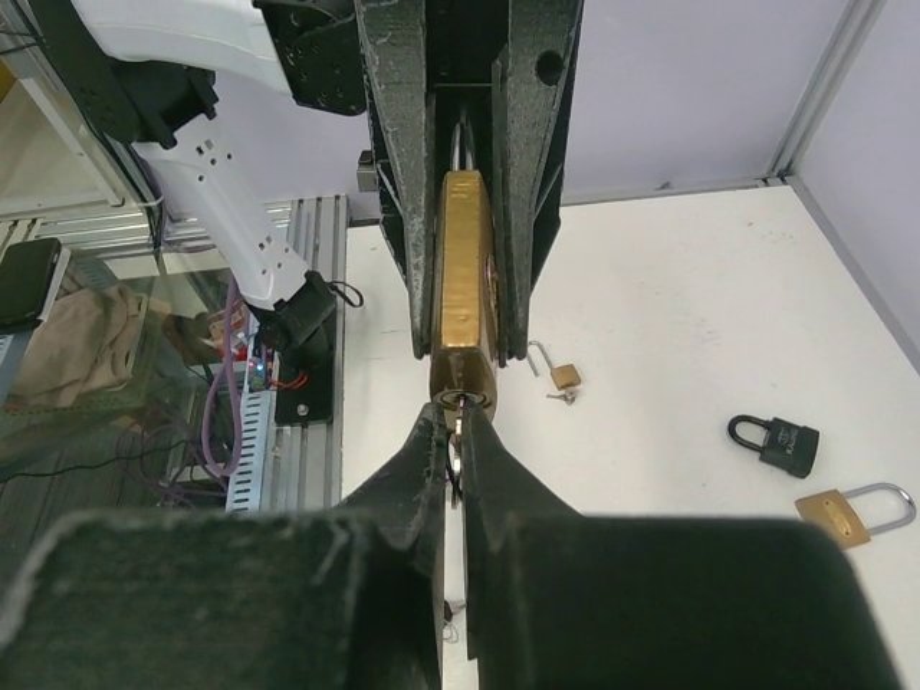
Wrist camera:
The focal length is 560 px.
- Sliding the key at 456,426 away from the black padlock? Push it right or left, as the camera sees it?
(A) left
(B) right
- (A)
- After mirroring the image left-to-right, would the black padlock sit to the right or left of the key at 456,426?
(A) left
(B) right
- (A)
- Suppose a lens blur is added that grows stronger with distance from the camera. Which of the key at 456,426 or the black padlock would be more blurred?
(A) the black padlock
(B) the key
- (A)
